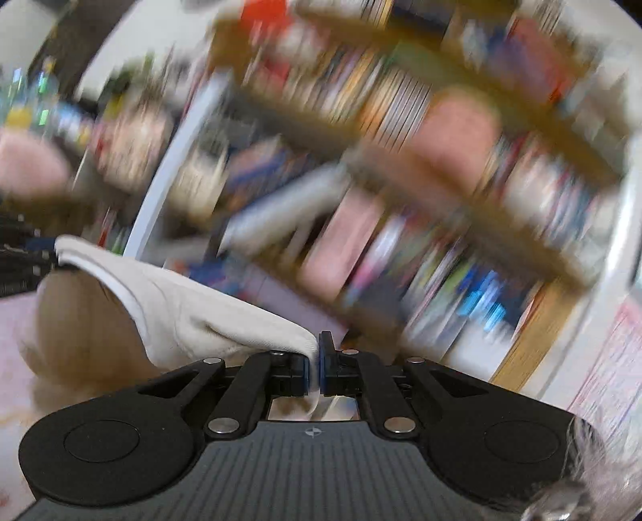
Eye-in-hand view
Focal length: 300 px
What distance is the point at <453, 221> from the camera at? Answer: Its depth is about 50.1 cm.
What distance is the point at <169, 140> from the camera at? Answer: Its depth is about 58.9 cm.
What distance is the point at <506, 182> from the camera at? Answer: Its depth is about 48.3 cm.
